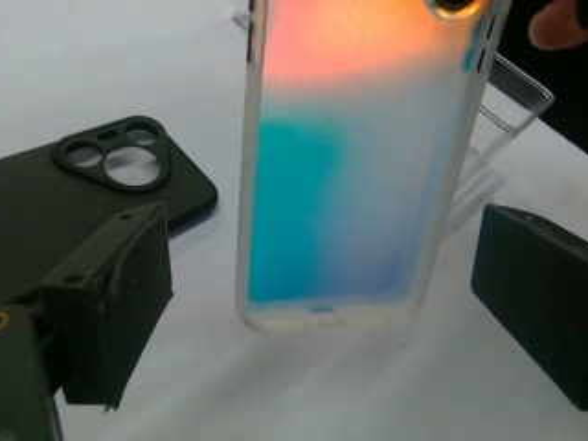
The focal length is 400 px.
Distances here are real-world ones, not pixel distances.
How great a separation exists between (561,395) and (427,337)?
88mm

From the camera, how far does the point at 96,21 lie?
29.4 centimetres

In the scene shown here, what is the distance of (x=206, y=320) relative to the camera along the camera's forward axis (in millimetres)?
188

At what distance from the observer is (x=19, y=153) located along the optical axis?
0.194 metres

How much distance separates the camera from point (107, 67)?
26.8 centimetres

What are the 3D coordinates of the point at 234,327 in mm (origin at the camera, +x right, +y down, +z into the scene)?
(-29, 52, 191)

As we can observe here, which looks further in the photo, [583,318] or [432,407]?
[432,407]

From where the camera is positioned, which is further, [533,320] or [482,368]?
[482,368]

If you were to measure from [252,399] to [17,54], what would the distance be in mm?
255

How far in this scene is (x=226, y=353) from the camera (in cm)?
18.2

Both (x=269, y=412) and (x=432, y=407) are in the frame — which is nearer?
(x=269, y=412)

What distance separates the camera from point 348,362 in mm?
200

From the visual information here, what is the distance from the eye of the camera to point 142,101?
0.260 meters

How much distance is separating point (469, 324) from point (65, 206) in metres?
0.232

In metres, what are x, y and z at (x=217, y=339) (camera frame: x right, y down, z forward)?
(-0.036, 0.055, 0.185)

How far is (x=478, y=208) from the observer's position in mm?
313

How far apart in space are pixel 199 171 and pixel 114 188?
0.156 feet

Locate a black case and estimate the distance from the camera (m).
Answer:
[0, 215], 0.173 m
